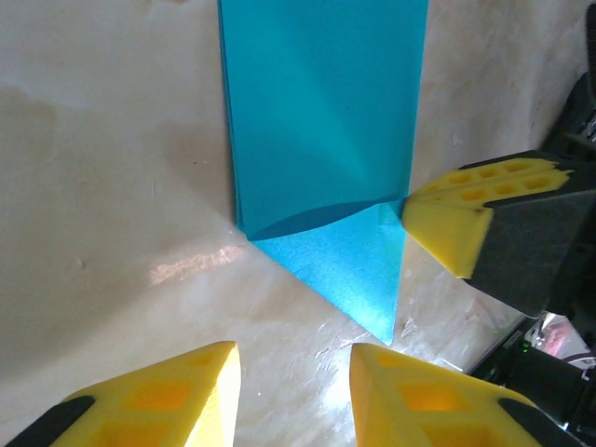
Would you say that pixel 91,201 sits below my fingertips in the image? no
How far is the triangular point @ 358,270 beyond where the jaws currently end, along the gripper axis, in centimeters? 7.7 centimeters
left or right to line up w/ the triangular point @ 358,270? right
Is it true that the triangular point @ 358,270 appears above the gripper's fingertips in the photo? yes
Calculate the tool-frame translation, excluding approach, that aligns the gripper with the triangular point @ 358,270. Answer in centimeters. right by 3.0 centimeters; down by 2.2 centimeters
